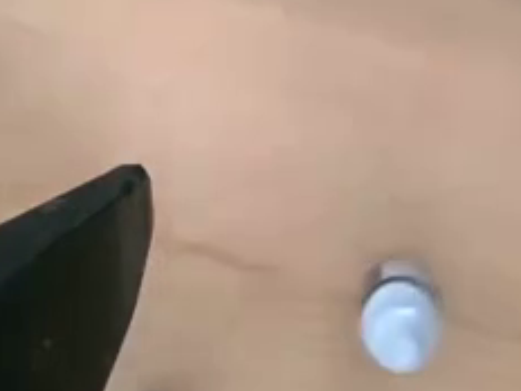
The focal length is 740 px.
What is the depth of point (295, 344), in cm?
19.5
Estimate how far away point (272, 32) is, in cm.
19.8
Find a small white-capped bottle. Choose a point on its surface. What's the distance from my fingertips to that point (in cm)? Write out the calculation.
Where the fingertips would meet: pixel (421, 217), depth ≈ 10.9 cm
Small white-capped bottle: pixel (398, 313), depth ≈ 14.9 cm
Forward = object depth - fingertip depth = 14.9 - 10.9 = 4.0 cm
Right of the fingertips ≈ -0.1 cm
Down from the fingertips ≈ 2.6 cm
Distance = √(forward² + right² + down²) = √(4.0² + (-0.1)² + 2.6²) = 4.8 cm
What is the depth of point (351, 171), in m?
0.20
